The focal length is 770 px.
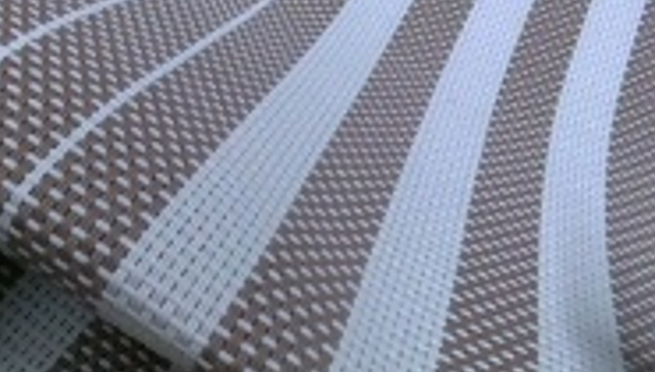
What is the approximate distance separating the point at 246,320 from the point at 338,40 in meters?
0.080

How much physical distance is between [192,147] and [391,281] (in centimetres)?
2.7

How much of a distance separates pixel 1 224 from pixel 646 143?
4.64 inches

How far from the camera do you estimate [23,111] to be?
74mm

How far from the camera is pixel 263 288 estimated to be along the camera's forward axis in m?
0.076

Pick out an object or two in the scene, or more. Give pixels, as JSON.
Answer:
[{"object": "cloth", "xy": [331, 104]}]

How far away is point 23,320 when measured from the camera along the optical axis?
3.51 inches

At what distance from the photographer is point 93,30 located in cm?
9.0

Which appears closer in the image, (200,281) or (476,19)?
(200,281)

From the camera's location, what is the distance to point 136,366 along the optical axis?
0.089 meters

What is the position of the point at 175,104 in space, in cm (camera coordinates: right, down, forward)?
(-1.8, -0.9, 8.8)

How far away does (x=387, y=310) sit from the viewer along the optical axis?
0.084 meters

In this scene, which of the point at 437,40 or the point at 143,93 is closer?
the point at 143,93

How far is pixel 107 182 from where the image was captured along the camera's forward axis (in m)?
0.074

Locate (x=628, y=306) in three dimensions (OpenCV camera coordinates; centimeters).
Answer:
(4.0, 1.6, 10.9)

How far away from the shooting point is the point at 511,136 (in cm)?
13.8
